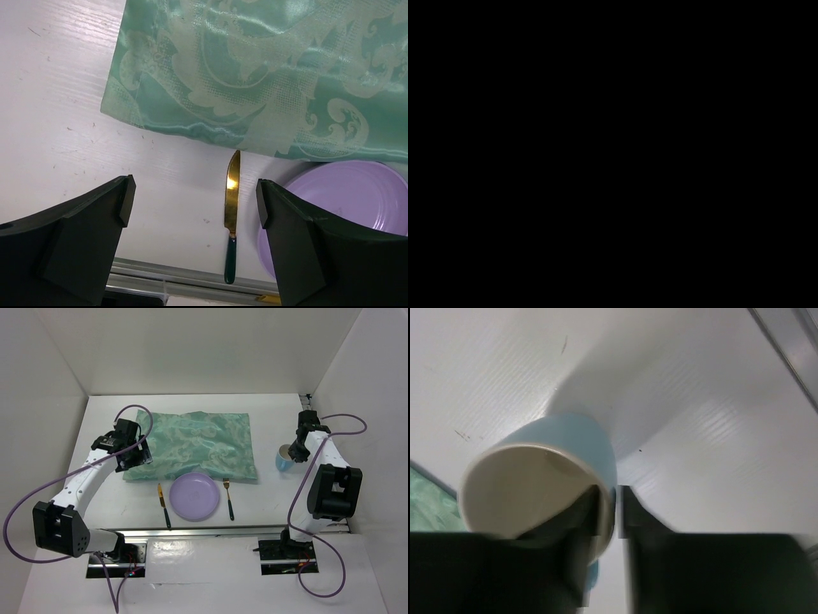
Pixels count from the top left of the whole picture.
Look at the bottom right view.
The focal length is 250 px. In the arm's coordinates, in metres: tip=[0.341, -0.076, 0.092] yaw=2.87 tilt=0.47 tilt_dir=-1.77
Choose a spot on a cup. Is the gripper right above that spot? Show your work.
Cup: at (547, 468)
Spot straight below the gripper: (609, 491)
Gap right in the image: about -0.057 m
Gap up in the image: about -0.012 m (as if seen from straight overhead; perspective puts the point's pixel above the landing spot)
Image right, in the arm's axes = (cos(yaw), sin(yaw)) = (cos(2.87), sin(2.87)) = (-0.963, 0.268)
Image up, in the arm's axes = (-sin(yaw), cos(yaw)) = (-0.268, -0.963)
Move = gap right * image right + gap up * image up = -0.057 * (-0.963, 0.268) + (-0.012) * (-0.268, -0.963) = (0.058, -0.004) m
Goal = tip + move = (0.341, -0.076) + (0.058, -0.004) = (0.399, -0.080) m
Length of the move = sqrt(0.058^2 + (-0.004)^2) = 0.058 m
Lined up (within 0.02 m)? 0.058 >= 0.02, so no
